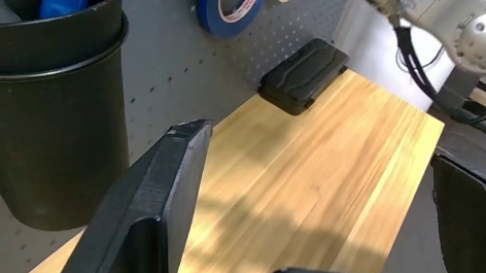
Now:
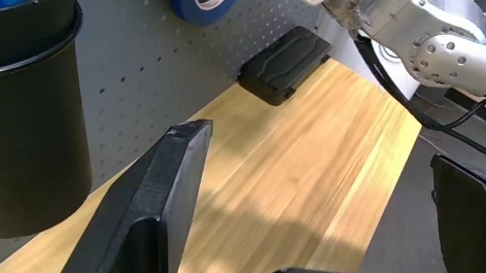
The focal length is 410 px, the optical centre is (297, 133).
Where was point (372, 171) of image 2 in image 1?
[391, 179]
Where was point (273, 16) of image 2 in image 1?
[292, 29]
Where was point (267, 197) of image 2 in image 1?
[288, 204]
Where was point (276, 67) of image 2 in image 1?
[295, 78]
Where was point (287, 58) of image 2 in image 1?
[306, 69]
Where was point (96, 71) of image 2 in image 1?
[129, 81]
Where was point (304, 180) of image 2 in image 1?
[324, 188]
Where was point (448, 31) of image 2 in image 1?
moved
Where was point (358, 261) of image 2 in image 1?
[380, 266]
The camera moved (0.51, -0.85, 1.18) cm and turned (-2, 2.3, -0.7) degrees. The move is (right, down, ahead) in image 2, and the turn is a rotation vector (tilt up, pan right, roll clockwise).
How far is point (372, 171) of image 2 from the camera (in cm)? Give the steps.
In image 1: (391, 179)
Lens distortion: small
With the camera's turn undone = (391, 179) rotated by (2, -2.3, 0.7) degrees = (373, 165)
Parallax in y = 165 − 171 = -6 px, too small to triangulate
Depth ≈ 58.8 cm
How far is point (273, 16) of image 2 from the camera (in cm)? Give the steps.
In image 1: (292, 29)
Lens distortion: small
With the camera's turn undone = (292, 29) rotated by (2, -2.3, 0.7) degrees = (277, 13)
Parallax in x = 277 − 273 = 4 px, too small to triangulate
Depth ≈ 59.6 cm
